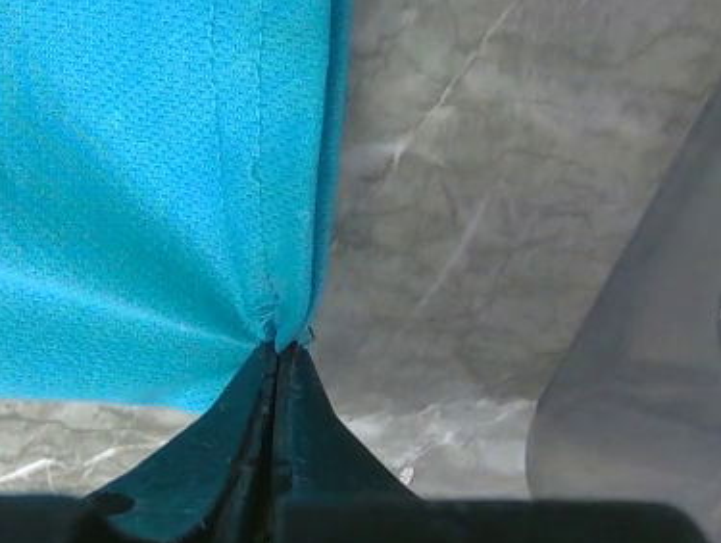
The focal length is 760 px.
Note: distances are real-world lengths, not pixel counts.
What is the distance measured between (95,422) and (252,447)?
3.31 inches

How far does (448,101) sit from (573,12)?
0.087 ft

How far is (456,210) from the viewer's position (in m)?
0.153

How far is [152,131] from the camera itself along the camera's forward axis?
0.132 metres

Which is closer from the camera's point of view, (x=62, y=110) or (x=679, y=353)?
(x=62, y=110)

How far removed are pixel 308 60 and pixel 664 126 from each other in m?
0.072

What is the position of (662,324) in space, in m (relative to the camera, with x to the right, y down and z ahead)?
(0.068, 0.012, 0.175)

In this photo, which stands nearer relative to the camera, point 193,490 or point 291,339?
point 193,490

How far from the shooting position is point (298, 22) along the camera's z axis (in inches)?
4.98

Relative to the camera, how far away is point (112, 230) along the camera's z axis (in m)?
0.138

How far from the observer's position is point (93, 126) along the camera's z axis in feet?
0.427

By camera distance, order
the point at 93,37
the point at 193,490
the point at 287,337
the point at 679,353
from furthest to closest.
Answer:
the point at 679,353 → the point at 287,337 → the point at 93,37 → the point at 193,490

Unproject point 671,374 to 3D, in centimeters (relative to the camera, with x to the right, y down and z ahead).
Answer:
(7.3, 2.4, 18.3)

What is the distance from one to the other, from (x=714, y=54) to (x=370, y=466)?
0.352 feet

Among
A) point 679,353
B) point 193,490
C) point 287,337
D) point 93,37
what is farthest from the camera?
point 679,353

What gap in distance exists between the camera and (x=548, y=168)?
152 millimetres

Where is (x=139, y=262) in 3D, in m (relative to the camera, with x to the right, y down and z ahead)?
(-0.042, -0.002, 0.140)

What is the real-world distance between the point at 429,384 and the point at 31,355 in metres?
0.086

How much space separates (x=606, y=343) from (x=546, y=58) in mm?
69

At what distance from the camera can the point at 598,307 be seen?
6.69 inches

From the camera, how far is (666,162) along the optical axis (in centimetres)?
15.5

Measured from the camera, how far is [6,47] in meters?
0.123

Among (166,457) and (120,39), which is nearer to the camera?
(166,457)
